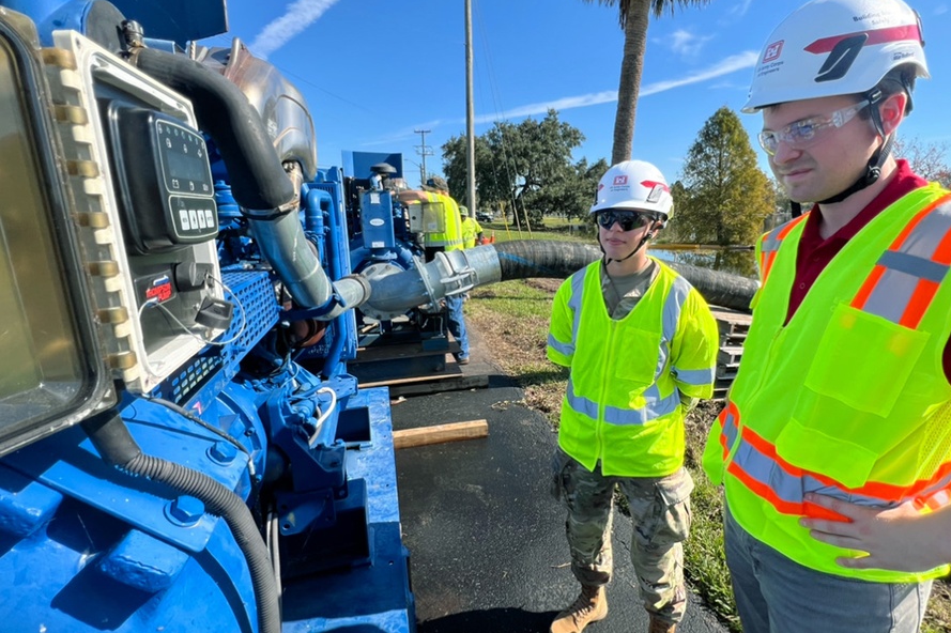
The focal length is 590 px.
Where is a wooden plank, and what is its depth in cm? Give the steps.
Pixel: (407, 380)
Edges: (356, 384), (460, 375)
Apparent size = √((460 - 356)² + (384 - 375)²) = 104 px
Physical size ≈ 72.2 cm
Distance = focal length × physical size / apparent size = 590 × 72.2 / 104 = 409.6 cm
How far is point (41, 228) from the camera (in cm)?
74.9
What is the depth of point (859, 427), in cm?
98.7
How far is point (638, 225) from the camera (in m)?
1.765
